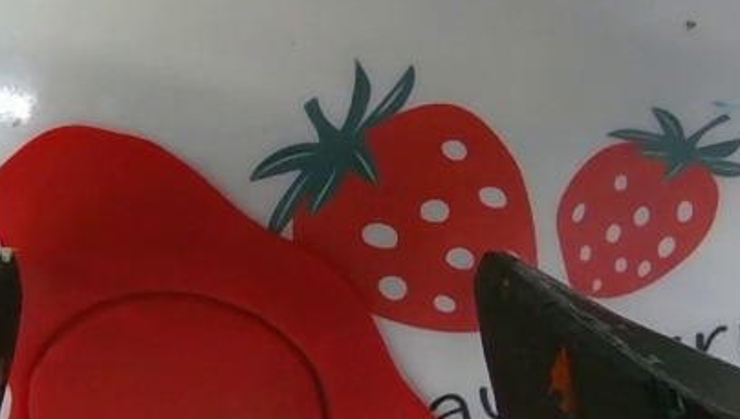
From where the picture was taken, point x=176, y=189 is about 6.0 inches away.
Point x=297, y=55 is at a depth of 5.7 inches.
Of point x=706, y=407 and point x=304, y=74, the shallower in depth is point x=706, y=407.
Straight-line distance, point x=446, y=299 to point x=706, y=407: 3.4 inches.
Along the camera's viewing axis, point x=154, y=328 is 6.5 inches out.
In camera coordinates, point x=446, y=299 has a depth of 6.7 inches.
